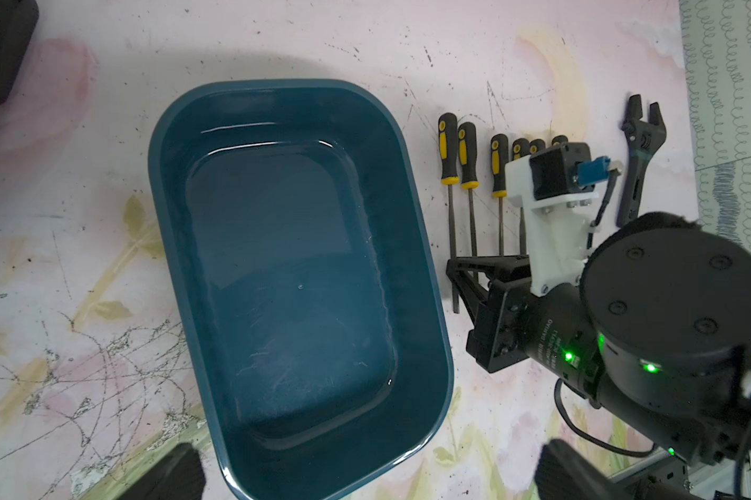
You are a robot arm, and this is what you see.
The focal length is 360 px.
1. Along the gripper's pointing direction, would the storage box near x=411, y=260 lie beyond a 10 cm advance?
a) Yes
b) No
a) Yes
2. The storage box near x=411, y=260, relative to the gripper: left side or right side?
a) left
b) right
b) right
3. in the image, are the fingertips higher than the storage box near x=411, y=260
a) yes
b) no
b) no
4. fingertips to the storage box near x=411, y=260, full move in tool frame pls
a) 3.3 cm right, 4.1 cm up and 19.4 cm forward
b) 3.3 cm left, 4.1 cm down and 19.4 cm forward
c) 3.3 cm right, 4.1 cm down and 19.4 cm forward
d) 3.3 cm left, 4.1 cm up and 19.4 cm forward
c) 3.3 cm right, 4.1 cm down and 19.4 cm forward
